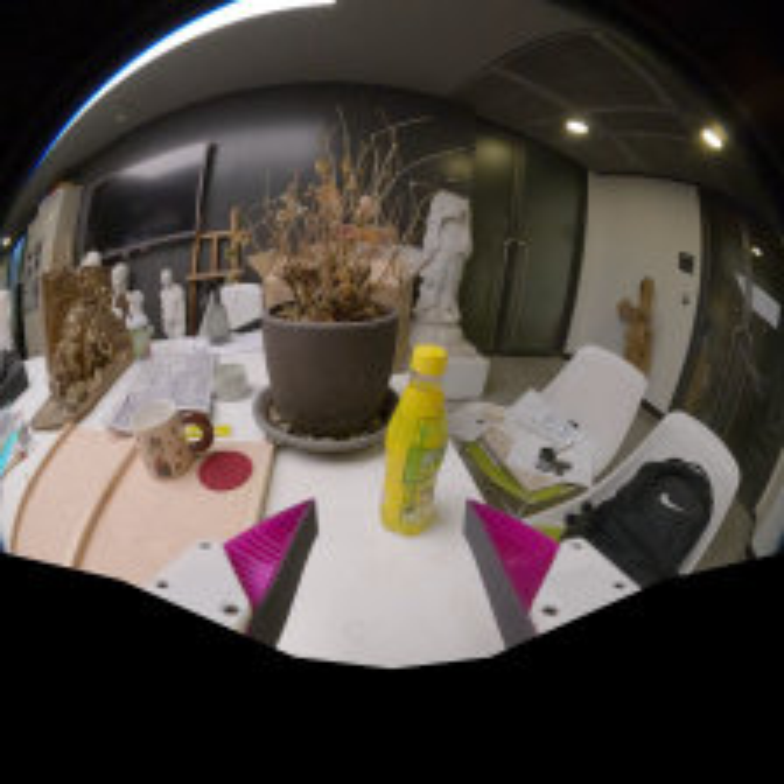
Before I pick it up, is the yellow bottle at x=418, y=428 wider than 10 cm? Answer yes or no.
No
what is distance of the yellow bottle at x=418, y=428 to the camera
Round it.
11 in
